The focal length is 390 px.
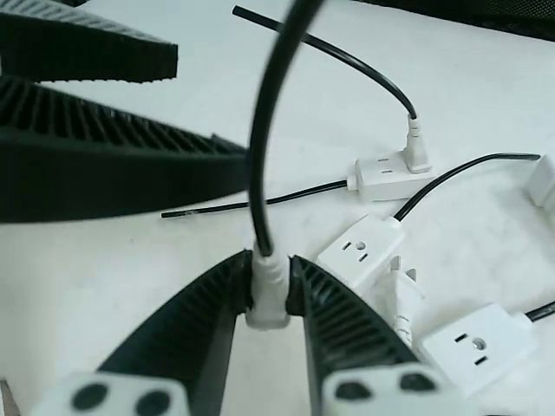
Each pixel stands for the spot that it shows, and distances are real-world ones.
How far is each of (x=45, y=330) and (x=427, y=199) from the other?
246mm

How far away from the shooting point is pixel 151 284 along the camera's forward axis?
9.27 inches

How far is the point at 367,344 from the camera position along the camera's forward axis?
89 mm

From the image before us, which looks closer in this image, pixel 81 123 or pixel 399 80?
pixel 81 123

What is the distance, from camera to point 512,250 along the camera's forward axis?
0.764 feet

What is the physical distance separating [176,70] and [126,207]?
0.078 m

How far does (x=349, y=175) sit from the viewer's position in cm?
28.4

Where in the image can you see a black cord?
(261, 130)

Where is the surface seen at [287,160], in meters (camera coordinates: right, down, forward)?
(0.002, -0.036, 0.299)

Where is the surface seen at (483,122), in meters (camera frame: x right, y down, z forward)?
(0.158, -0.068, 0.311)

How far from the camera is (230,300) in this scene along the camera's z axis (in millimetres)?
109

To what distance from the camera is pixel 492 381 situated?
0.187 m

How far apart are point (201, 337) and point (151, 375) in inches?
0.61

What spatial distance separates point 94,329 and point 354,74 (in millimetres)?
301

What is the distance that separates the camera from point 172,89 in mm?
377

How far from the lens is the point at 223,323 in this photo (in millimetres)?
102

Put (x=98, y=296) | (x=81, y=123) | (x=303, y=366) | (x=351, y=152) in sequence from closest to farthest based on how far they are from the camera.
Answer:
(x=81, y=123) < (x=303, y=366) < (x=98, y=296) < (x=351, y=152)

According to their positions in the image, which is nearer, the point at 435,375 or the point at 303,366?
the point at 435,375
